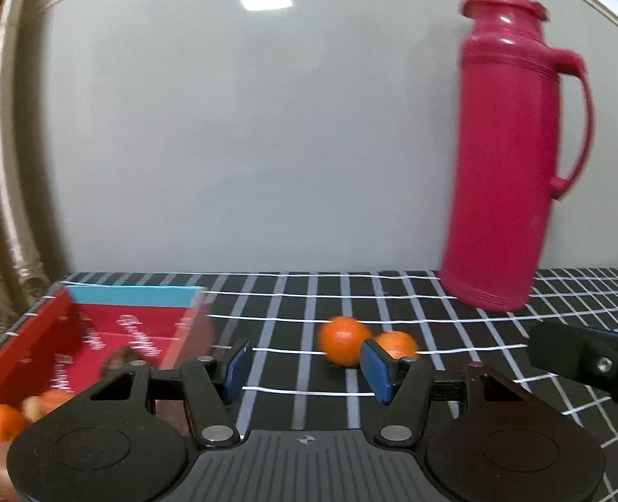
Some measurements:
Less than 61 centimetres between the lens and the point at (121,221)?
Yes.
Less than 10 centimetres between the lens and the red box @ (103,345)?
No.
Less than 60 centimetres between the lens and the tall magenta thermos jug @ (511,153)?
Yes.
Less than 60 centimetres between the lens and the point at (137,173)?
Yes.
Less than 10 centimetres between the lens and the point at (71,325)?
No.
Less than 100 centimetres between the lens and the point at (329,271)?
Yes.
